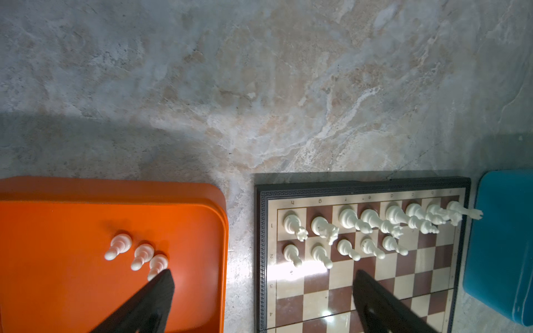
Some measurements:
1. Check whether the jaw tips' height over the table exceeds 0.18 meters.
no
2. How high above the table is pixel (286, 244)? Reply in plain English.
Its height is 0.016 meters.
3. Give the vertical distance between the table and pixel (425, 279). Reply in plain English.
Its height is 0.016 meters.
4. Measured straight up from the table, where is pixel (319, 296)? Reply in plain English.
It's 0.016 meters up.
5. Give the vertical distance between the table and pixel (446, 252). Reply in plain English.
Its height is 0.015 meters.
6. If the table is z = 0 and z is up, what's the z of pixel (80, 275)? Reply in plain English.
It's 0.000 meters up.
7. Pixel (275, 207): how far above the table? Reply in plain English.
It's 0.016 meters up.
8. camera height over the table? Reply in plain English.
The camera is at 0.190 meters.
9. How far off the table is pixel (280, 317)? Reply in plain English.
It's 0.017 meters up.
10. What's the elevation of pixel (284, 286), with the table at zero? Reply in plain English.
Its height is 0.017 meters.
